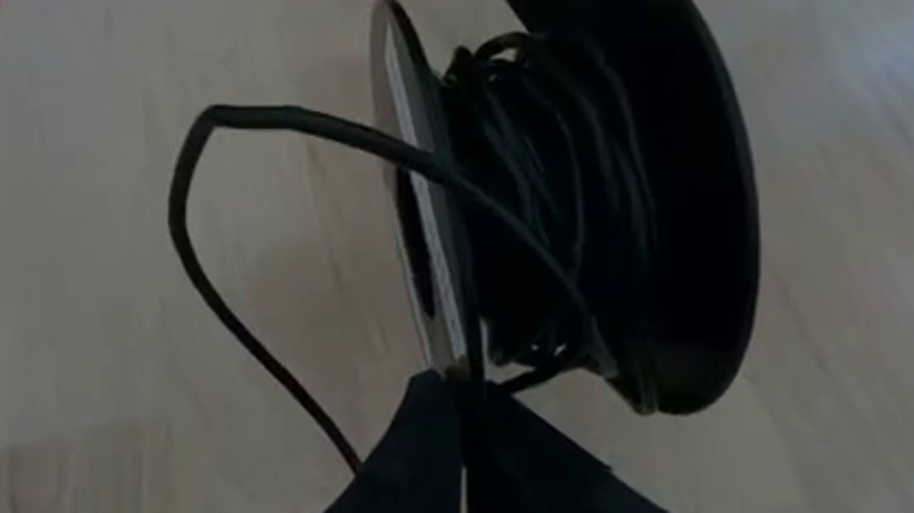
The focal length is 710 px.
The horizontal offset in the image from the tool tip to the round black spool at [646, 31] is 2.4 centimetres to the right.
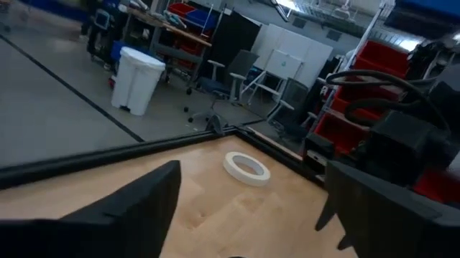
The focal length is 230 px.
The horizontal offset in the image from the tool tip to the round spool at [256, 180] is 4.1 centimetres to the right.
